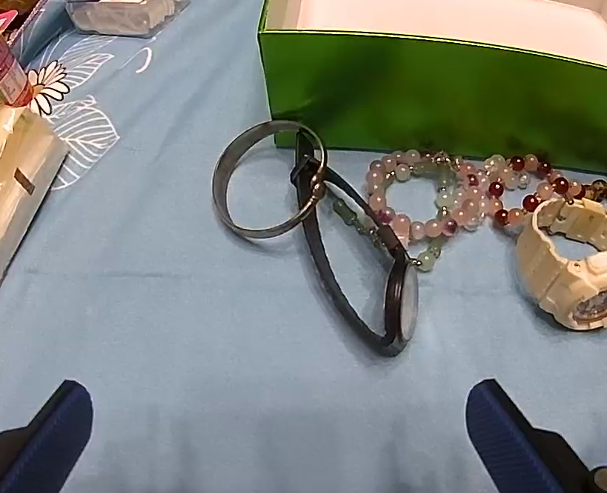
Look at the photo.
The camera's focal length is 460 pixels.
What's the z-distance of point (552, 483) from the camera? No need to be exact. Say it as you would aloud. Answer: Sixty-seven millimetres.
Between point (239, 27) and point (365, 38), which is at greater depth? Answer: Point (239, 27).
How far is point (396, 187) from me, looking through this camera? No need to be exact. Say it as you would aloud. Answer: Two hundred twenty-one millimetres.
Now find how far point (332, 314) is from point (601, 347). No need to be exact. Say it as you would aloud. Answer: One hundred twenty-seven millimetres.
Which is at a greater distance from the camera, point (224, 146) or point (332, 314)? Answer: Point (224, 146).
